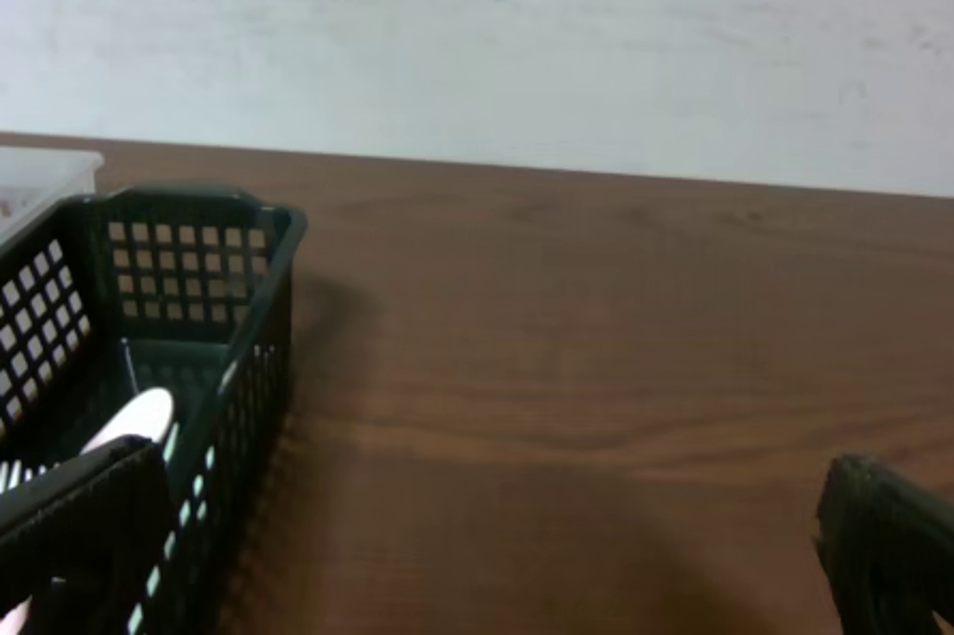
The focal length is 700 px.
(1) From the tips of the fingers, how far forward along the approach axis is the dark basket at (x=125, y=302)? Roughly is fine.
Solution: 25 cm
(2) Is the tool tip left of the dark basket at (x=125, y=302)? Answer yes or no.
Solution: no
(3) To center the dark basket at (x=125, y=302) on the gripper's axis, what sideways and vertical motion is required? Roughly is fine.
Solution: left: 19 cm, down: 11 cm
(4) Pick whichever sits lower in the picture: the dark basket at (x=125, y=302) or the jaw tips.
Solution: the jaw tips
